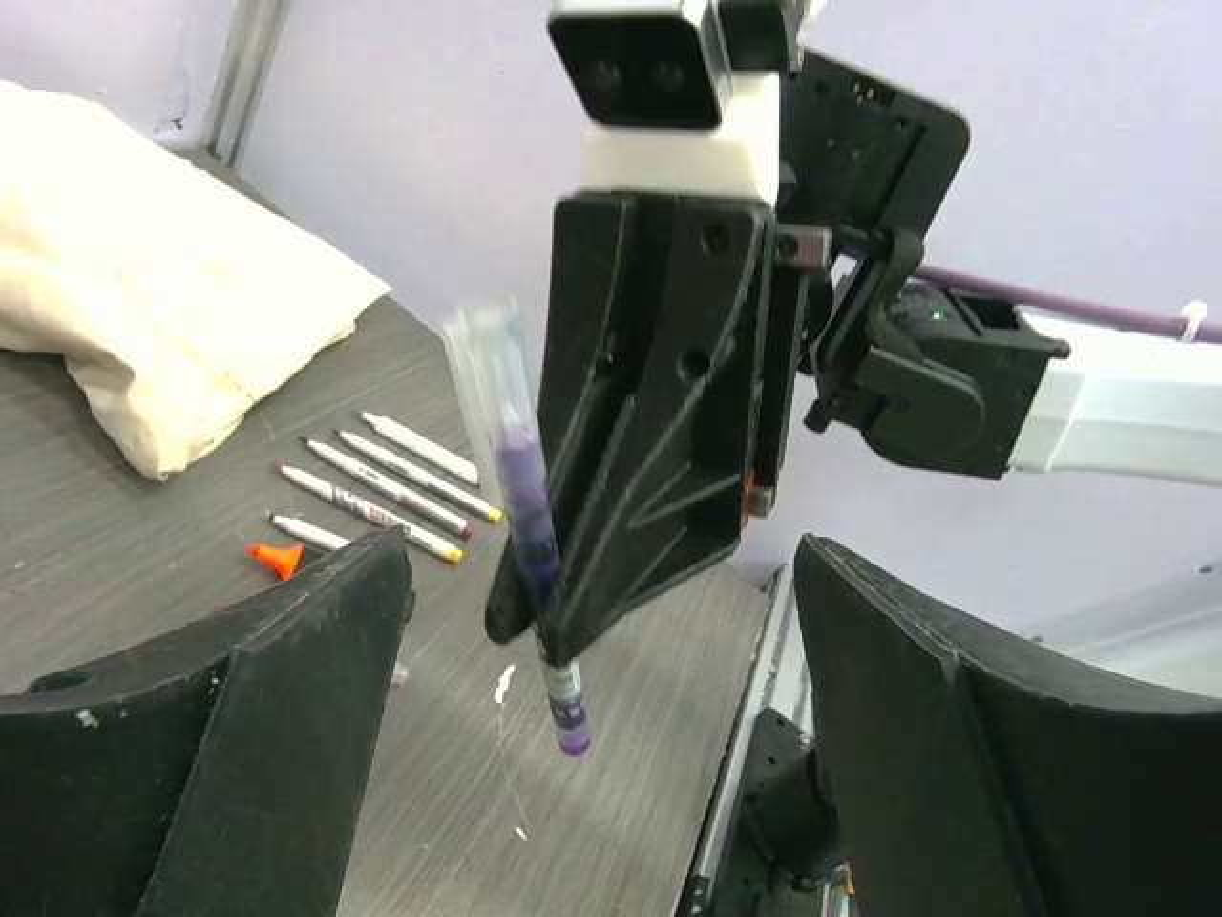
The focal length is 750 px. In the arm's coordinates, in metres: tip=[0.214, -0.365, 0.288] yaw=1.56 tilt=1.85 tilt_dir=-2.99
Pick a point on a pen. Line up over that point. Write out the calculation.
Pen: pixel (520, 497)
Where the gripper would land: below the image
Offset right in the image ≈ -0.017 m
Offset up in the image ≈ 0.011 m
Image right, in the arm's axes = (cos(yaw), sin(yaw)) = (cos(1.56), sin(1.56)) = (0.011, 1.000)
Image up, in the arm's axes = (-sin(yaw), cos(yaw)) = (-1.000, 0.011)
Move = offset right · image right + offset up · image up = -0.017 · (0.011, 1.000) + 0.011 · (-1.000, 0.011) = (-0.011, -0.017) m
Target = tip + move = (0.214, -0.365) + (-0.011, -0.017) = (0.203, -0.382) m
Distance to move = √((-0.011)² + (-0.017)²) = 0.02025 m
Lined up to begin with (within 0.02 m)? 0.02025 ≥ 0.02, so no
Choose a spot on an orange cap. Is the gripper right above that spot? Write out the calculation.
Orange cap: pixel (275, 558)
Where the gripper would land: below the image
Offset right in the image ≈ -0.074 m
Offset up in the image ≈ 0.209 m
Image right, in the arm's axes = (cos(yaw), sin(yaw)) = (cos(1.56), sin(1.56)) = (0.011, 1.000)
Image up, in the arm's axes = (-sin(yaw), cos(yaw)) = (-1.000, 0.011)
Move = offset right · image right + offset up · image up = -0.074 · (0.011, 1.000) + 0.209 · (-1.000, 0.011) = (-0.210, -0.072) m
Target = tip + move = (0.214, -0.365) + (-0.210, -0.072) = (0.004, -0.437) m
Distance to move = √((-0.210)² + (-0.072)²) = 0.222 m
Lined up (within 0.02 m)? 0.222 ≥ 0.02, so no
